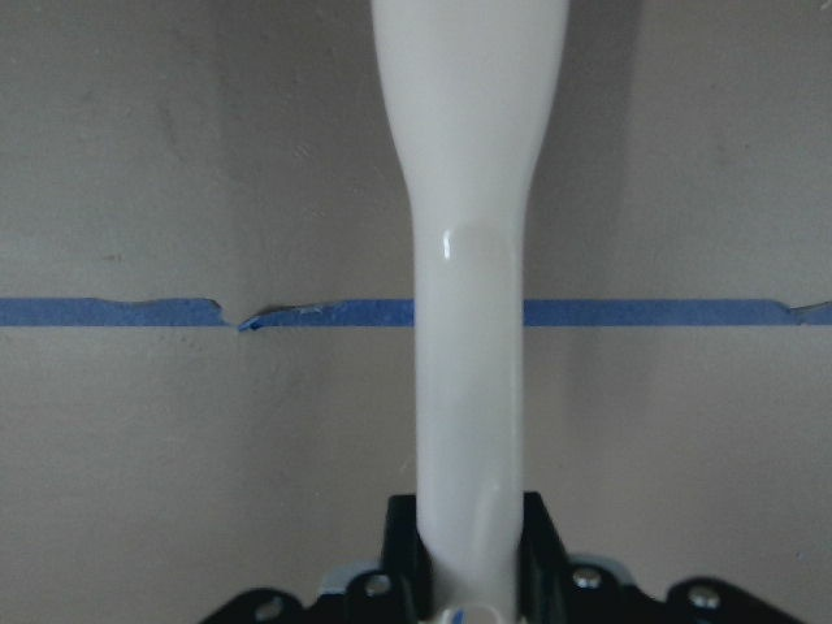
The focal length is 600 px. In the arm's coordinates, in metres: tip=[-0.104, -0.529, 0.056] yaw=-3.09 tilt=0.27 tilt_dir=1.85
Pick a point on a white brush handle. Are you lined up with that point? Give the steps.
White brush handle: pixel (469, 65)
Where the gripper would land: (463, 531)
Gap right in the image ~ 0.002 m
Gap up in the image ~ 0.115 m
Image right, in the arm's axes = (cos(yaw), sin(yaw)) = (cos(-3.09), sin(-3.09)) = (-0.999, -0.052)
Image up, in the arm's axes = (-sin(yaw), cos(yaw)) = (0.052, -0.999)
Move = gap right * image right + gap up * image up = 0.002 * (-0.999, -0.052) + 0.115 * (0.052, -0.999) = (0.004, -0.115) m
Target = tip + move = (-0.104, -0.529) + (0.004, -0.115) = (-0.100, -0.644) m
Distance to move = sqrt(0.004**2 + (-0.115)**2) = 0.115 m
Lined up (within 0.02 m)? 0.115 >= 0.02, so no
